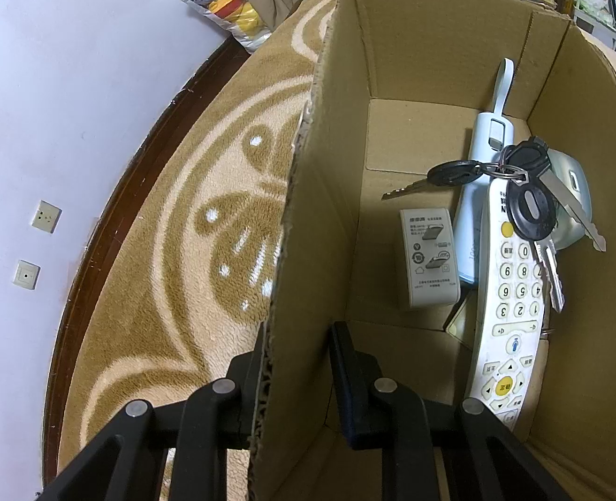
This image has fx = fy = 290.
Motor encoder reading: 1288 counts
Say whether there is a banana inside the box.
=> No, there is no banana inside the box.
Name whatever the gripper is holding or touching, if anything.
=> the cardboard box's side wall
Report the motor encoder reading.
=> 1288 counts
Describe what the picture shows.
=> A black gripper straddles the side of an open cardboard box containing keys, a white remote and other small items, with a brown and cream patterned fabric and a pale wall beside it.
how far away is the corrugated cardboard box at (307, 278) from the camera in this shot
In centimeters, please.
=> About 8.9 centimetres.
